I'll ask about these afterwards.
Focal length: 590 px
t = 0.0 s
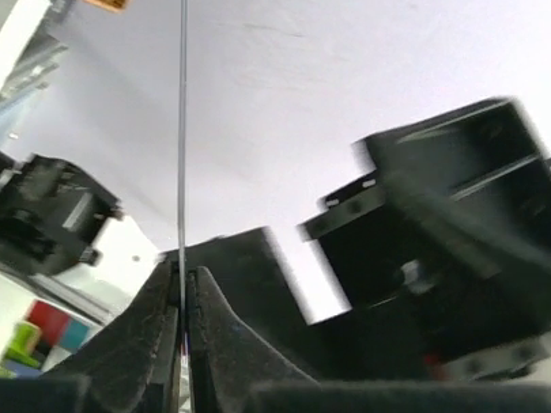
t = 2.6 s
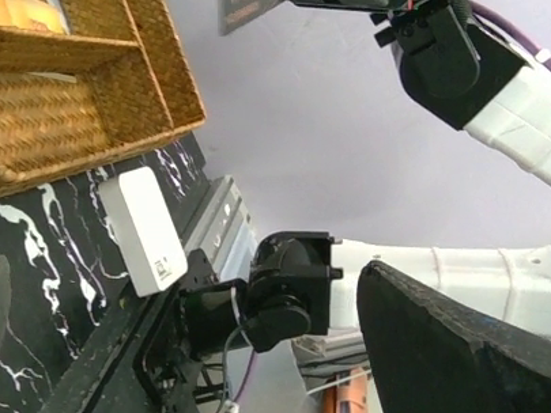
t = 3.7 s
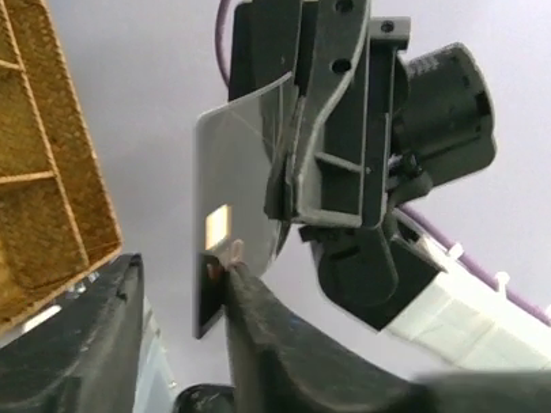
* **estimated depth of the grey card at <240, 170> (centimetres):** 15.5
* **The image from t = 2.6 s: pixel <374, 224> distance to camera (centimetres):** 80.0
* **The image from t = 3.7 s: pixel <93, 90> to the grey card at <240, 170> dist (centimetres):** 54.5
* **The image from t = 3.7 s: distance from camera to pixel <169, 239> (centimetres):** 70.7
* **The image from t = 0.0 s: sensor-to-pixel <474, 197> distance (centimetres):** 20.5
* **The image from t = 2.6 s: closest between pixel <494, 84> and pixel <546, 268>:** pixel <494, 84>
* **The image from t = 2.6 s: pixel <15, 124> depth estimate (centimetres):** 39.2
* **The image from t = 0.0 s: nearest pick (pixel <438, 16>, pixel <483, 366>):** pixel <483, 366>
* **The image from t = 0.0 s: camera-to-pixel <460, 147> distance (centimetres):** 21.2
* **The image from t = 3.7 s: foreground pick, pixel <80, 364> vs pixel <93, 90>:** pixel <80, 364>
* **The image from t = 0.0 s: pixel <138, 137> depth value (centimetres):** 73.5
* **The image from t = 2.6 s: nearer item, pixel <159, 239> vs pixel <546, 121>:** pixel <546, 121>
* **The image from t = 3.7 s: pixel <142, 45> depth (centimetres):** 63.6
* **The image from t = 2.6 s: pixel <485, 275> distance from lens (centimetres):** 46.7
